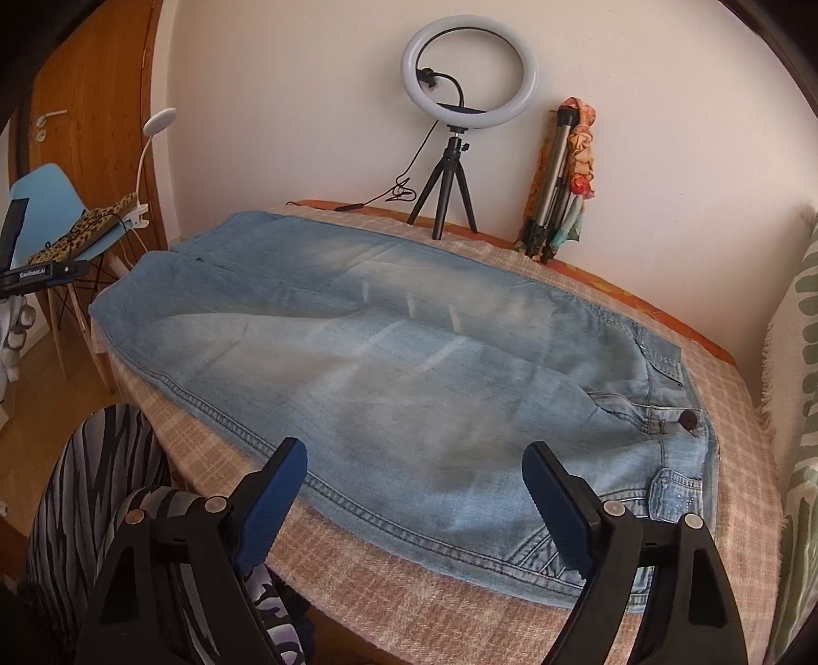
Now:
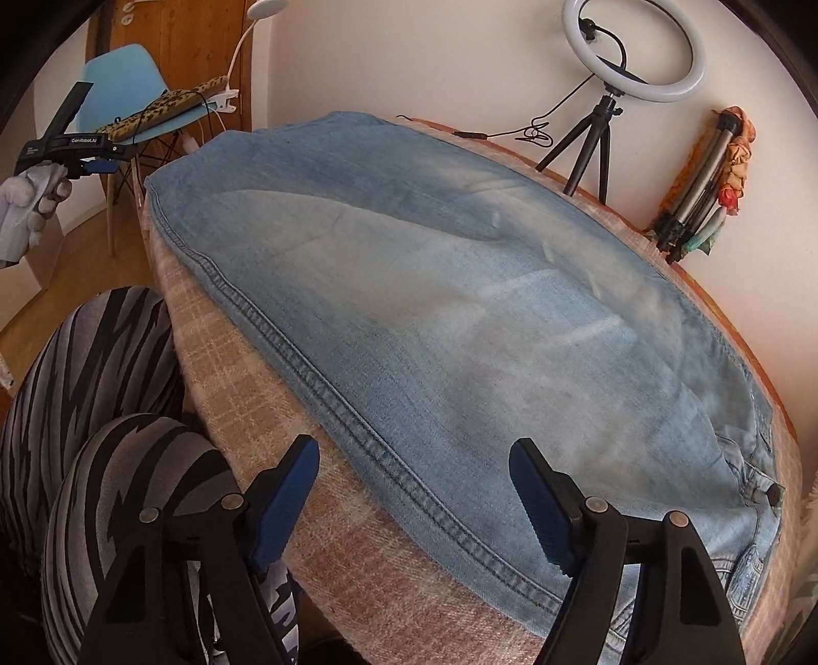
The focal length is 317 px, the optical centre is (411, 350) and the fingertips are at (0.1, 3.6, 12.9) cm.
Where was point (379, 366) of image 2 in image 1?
[287, 421]
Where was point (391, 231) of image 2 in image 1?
[283, 328]
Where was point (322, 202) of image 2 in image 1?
[233, 317]
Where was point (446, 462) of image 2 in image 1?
[342, 469]
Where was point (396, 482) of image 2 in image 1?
[309, 485]
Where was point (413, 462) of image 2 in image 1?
[319, 472]
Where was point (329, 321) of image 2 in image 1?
[253, 401]
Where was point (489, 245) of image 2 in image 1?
[350, 318]
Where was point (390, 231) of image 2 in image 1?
[283, 328]
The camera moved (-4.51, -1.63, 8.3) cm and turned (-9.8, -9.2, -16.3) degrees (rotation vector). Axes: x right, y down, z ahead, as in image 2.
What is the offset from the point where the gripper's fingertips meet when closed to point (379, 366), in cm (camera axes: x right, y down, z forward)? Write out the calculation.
Same point in image 1: (287, 421)
Lens distortion: too large to triangulate
Depth by eye: about 15.8 cm
Right of the camera = (x - centre x) * depth / focal length = (379 - 411) * 15.8 / 317 = -1.6 cm
Down from the camera = (y - centre y) * depth / focal length = (366 - 350) * 15.8 / 317 = 0.8 cm
Offset = (right, down, depth) - fingertips = (-1.6, 0.8, 15.8) - (0.1, 3.6, 12.9) = (-1.7, -2.8, 2.9) cm
Between the fingers? no
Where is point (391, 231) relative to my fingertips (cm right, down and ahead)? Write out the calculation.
Same point in image 1: (283, 328)
Lens distortion: too large to triangulate
Depth by eye: about 20.7 cm
Right of the camera: about -1.4 cm
Down from the camera: about -8.2 cm
Offset = (right, down, depth) - fingertips = (-1.4, -8.2, 20.7) - (0.1, 3.6, 12.9) = (-1.5, -11.8, 7.8) cm
Between the fingers? no
